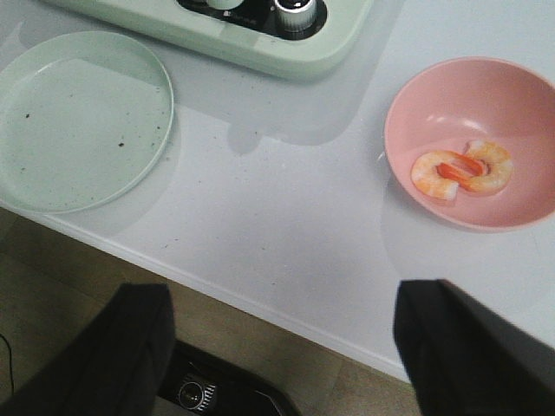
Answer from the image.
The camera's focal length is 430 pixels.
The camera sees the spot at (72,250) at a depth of 48.5 inches.
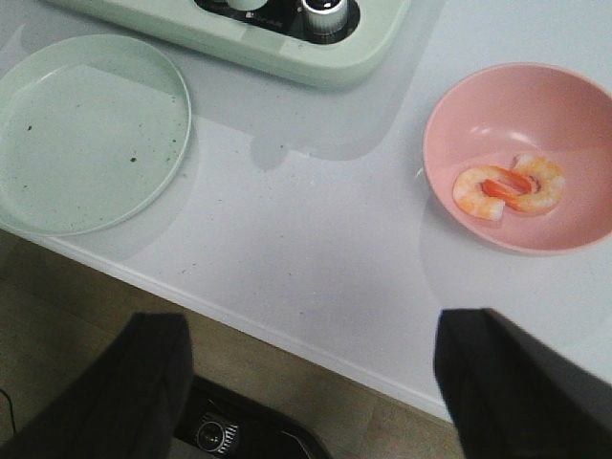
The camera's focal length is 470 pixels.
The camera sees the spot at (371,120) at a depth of 15.3 inches.
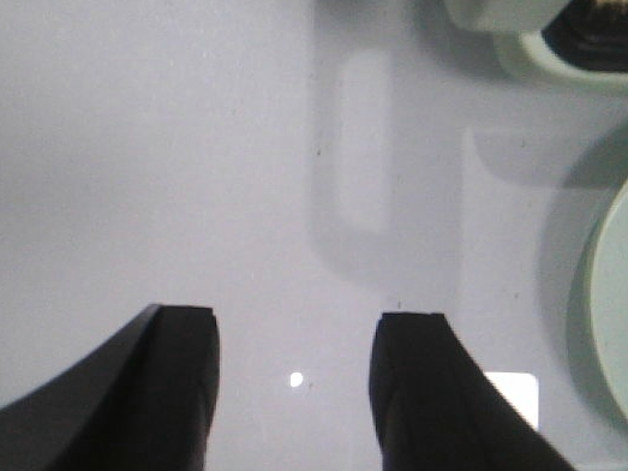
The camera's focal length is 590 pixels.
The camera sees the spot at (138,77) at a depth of 11.7 inches.
